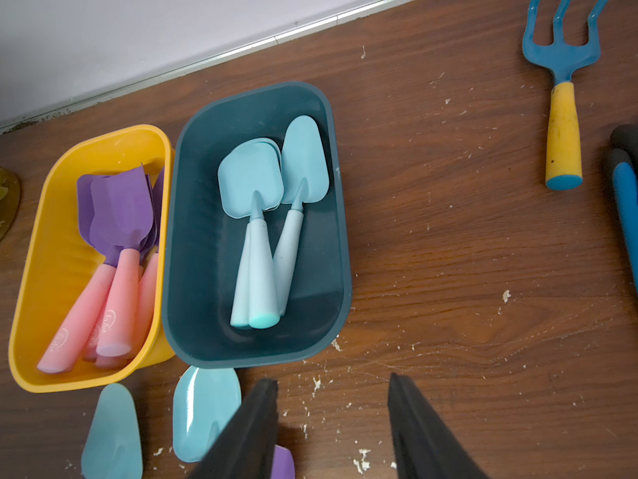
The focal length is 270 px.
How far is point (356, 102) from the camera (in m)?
0.336
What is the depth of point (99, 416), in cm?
27.2
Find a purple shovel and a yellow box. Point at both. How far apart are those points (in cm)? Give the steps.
Purple shovel: at (123, 213), depth: about 32.4 cm
Yellow box: at (62, 262), depth: about 31.4 cm
Difference in the image plane: about 8.4 cm
Depth difference = 32.4 - 31.4 = 1.0 cm
Straight-line distance = sqrt(difference in the image plane^2 + depth difference^2) = sqrt(8.4^2 + 1.0^2) = 8.5 cm
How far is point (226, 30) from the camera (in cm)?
40.1
